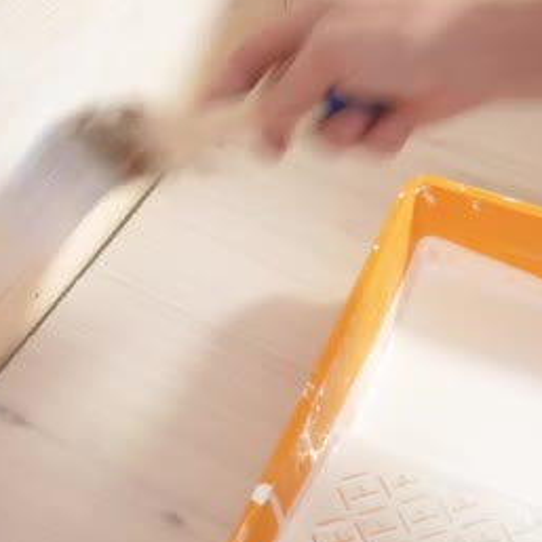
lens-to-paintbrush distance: 98.5 centimetres
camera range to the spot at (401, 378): 100.9 centimetres
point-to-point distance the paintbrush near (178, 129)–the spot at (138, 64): 7.0 centimetres
